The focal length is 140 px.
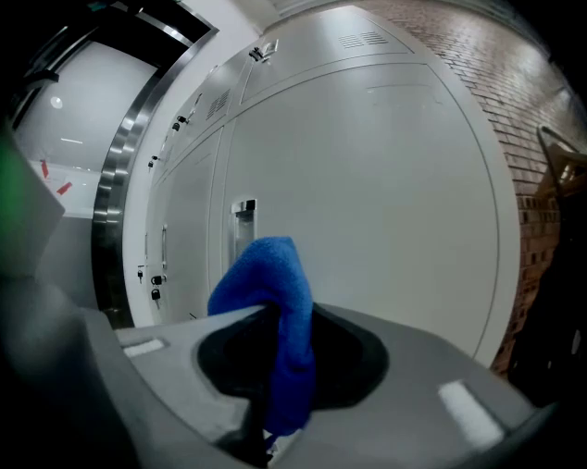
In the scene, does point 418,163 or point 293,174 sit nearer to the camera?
point 418,163

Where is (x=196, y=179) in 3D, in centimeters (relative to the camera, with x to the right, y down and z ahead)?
(-16.7, -9.4, 20.5)

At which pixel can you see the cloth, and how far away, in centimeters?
(270,295), 9.4 centimeters

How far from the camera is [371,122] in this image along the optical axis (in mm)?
90

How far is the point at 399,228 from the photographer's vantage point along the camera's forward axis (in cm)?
8.3

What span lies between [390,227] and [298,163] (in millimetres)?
93

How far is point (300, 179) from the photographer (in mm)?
117

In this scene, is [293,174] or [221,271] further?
[221,271]

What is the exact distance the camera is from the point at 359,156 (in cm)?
9.5

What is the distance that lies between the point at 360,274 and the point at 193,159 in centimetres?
33.5

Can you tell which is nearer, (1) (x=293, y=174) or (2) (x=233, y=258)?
(1) (x=293, y=174)

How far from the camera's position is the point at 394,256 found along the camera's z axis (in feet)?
0.27

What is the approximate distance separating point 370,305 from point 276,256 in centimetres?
7.8

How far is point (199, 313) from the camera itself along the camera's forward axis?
18.8 cm

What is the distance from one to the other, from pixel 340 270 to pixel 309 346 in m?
0.06

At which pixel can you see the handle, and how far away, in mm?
(243, 220), 145 mm

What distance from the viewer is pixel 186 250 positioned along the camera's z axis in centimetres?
20.8

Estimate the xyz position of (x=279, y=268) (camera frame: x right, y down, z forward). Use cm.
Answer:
(-1.0, 2.3, 9.2)

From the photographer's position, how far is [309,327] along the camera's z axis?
86 mm

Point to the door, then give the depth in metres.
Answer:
(368, 182), 0.093 metres
